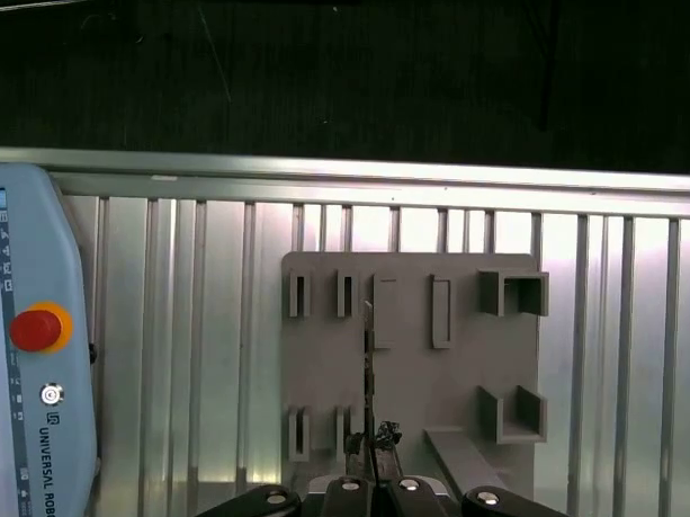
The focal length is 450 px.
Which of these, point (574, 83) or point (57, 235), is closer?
point (57, 235)

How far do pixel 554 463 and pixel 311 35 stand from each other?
1138 mm

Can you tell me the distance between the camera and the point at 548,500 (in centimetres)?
36.6

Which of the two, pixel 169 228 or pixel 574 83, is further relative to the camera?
pixel 574 83

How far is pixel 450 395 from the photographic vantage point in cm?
35.9

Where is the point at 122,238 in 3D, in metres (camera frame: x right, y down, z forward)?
(-0.179, -0.016, 0.355)

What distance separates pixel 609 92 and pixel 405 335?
1196 millimetres

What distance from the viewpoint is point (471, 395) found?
359mm

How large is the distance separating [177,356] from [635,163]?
1299mm

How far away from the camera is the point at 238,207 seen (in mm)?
360

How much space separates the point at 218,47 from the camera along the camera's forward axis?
116.5 centimetres

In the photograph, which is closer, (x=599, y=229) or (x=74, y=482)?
(x=74, y=482)

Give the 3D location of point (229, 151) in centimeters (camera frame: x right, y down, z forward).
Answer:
(-30.3, -27.9, 116.2)

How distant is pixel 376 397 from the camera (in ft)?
1.169

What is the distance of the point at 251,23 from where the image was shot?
116.8cm

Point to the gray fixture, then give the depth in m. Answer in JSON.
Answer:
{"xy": [411, 382], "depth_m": 0.358}

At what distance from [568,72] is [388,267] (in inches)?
44.90

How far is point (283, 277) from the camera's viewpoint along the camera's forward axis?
357 millimetres
